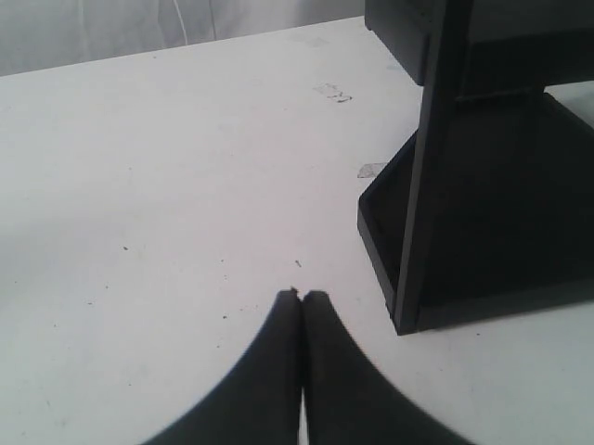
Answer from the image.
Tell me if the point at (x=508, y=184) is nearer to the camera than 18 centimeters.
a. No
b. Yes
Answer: a
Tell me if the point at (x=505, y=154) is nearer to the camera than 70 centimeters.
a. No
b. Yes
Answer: b
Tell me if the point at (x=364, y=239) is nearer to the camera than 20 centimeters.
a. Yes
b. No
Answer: b
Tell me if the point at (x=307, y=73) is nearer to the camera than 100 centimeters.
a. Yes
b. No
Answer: a
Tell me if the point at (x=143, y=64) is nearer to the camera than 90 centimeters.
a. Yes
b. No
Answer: a
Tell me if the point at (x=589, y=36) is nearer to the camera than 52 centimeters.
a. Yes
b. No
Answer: a
